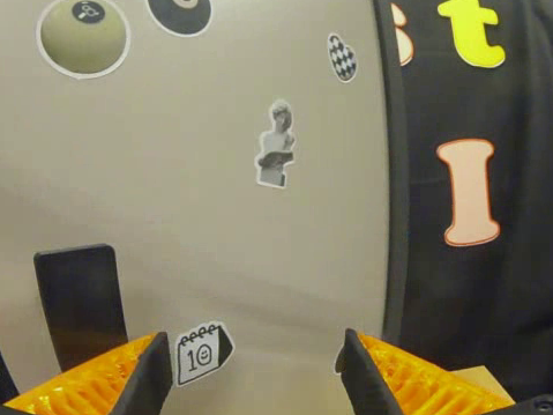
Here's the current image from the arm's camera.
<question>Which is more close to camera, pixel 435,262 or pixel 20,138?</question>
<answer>pixel 20,138</answer>
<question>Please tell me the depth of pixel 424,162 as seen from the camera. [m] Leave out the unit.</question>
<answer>0.888</answer>
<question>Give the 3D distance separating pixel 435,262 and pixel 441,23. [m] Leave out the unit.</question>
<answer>0.763</answer>
